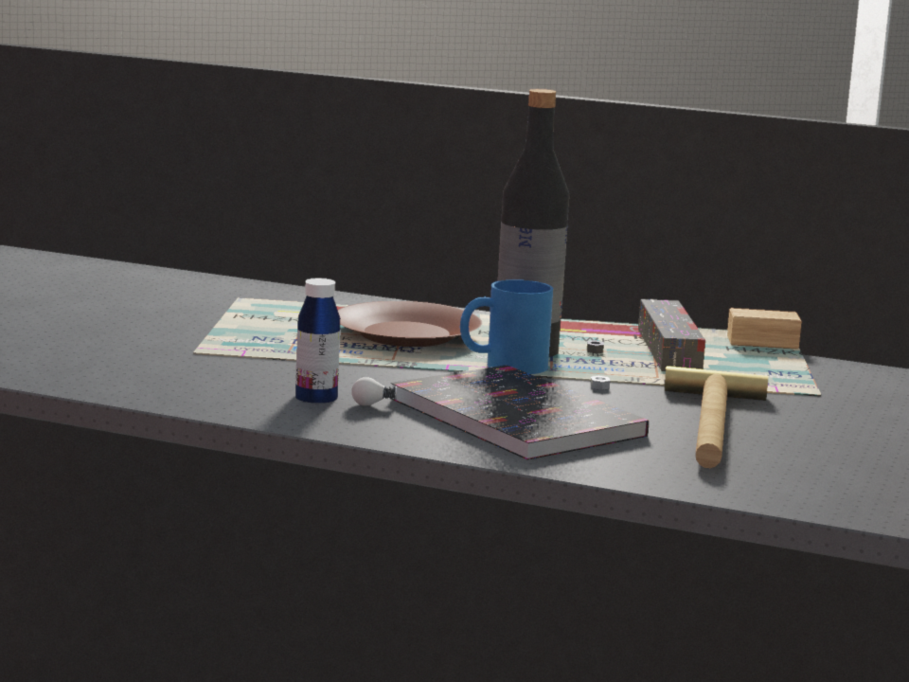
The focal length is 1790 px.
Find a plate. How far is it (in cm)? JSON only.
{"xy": [405, 322], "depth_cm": 216.4}
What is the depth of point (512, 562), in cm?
271.9
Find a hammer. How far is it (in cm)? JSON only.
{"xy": [714, 403], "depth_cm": 182.5}
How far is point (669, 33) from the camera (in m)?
5.159
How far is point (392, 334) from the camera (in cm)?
210.3
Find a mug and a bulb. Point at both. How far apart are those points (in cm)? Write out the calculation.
Mug: at (514, 325), depth ≈ 196.5 cm
Bulb: at (371, 391), depth ≈ 182.4 cm
Difference across the image ≈ 16.6 cm
Depth difference = 196.5 − 182.4 = 14.1 cm
Total distance = √(difference across the image² + depth difference²) = √(16.6² + 14.1²) = 21.8 cm
